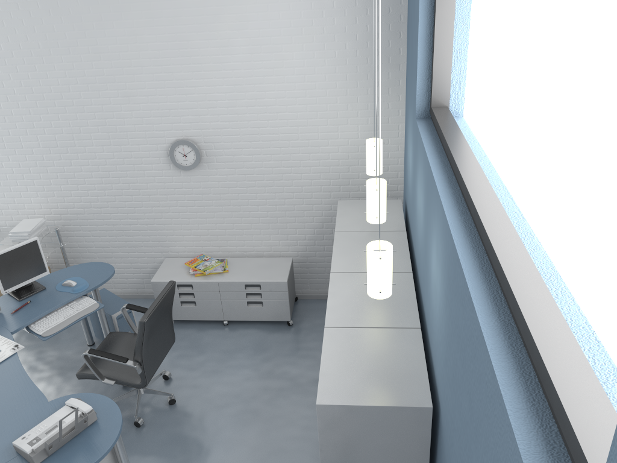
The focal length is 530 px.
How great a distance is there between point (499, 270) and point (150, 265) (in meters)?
4.21

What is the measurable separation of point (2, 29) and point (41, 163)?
3.74ft

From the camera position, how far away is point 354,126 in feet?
14.5

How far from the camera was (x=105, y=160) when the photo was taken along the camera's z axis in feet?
15.7

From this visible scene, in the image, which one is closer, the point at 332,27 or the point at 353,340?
the point at 353,340

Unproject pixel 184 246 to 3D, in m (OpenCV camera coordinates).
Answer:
(-1.19, 0.14, 5.11)

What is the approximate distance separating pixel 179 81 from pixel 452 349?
332 cm

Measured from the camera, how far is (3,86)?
14.9 feet

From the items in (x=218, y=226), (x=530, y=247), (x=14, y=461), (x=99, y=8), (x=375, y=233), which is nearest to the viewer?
(x=530, y=247)

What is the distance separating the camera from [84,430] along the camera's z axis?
9.47 feet

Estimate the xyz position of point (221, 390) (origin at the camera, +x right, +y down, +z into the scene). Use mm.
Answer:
(-679, 1239, 4169)

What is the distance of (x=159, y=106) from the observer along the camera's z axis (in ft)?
14.8

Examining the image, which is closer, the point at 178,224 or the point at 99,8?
the point at 99,8

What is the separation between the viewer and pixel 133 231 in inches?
200

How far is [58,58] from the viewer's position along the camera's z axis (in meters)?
4.40

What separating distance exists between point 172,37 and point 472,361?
3614mm

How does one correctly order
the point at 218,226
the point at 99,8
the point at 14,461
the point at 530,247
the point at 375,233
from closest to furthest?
the point at 530,247 < the point at 14,461 < the point at 375,233 < the point at 99,8 < the point at 218,226

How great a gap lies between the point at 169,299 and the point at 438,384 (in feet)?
6.93

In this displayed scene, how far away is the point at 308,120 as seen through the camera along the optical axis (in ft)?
14.6

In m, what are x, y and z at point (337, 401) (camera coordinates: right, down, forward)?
(0.13, 0.77, 2.44)

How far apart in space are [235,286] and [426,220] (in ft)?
7.61

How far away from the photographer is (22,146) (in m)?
4.79
